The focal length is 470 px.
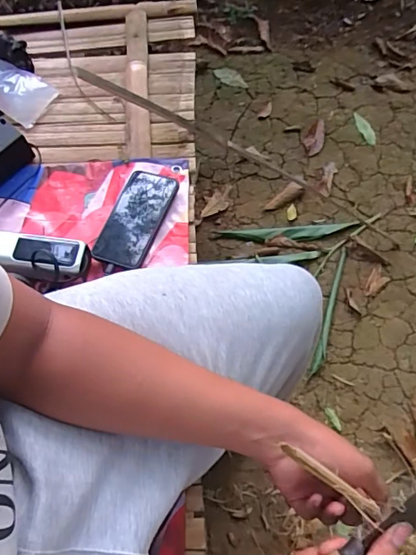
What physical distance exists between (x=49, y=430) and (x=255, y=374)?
221 mm

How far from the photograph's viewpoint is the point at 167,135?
2.539ft

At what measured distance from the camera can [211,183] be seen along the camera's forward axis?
1293mm

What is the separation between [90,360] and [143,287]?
12.6cm

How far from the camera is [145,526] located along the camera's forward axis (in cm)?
40.7

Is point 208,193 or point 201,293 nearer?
point 201,293

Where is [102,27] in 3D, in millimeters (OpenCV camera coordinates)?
(-199, -462, 881)

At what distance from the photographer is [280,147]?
1343 mm

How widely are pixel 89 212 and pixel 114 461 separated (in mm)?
404

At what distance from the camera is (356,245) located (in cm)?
119.6

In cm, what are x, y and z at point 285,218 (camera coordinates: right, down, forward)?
(19.3, -14.7, 123.5)

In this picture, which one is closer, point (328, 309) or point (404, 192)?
point (328, 309)

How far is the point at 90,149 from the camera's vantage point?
761 millimetres

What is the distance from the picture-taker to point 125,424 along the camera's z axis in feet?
1.331

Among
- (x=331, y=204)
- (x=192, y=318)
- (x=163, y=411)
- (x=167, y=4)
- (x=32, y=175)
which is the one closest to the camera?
(x=163, y=411)

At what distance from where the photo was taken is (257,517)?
0.924 metres

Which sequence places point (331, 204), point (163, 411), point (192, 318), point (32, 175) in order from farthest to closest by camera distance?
point (331, 204)
point (32, 175)
point (192, 318)
point (163, 411)

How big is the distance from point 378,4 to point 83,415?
1635 mm

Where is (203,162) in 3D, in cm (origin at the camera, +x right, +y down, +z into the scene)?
(-1.7, -31.8, 133.0)

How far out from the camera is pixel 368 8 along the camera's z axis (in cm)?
155.8

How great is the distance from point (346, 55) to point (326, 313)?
862 millimetres

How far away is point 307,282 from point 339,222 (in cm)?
69.6

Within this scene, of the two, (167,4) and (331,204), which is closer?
(167,4)
